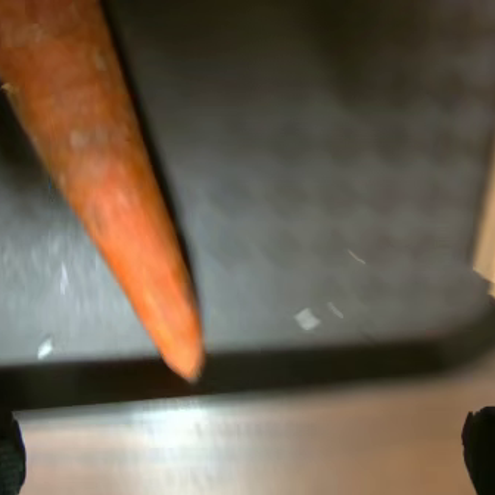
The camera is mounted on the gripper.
**Question:** The carrot is to the right of the end effector, true? Return a boolean.
**Answer:** False

**Question:** What depth would a depth sensor at the camera report for the carrot (centimeters)? Leave out the unit.
**Answer:** 10.0

**Question:** In the wrist camera image, does the gripper need to move up or down to point straight at the carrot?
**Answer:** up

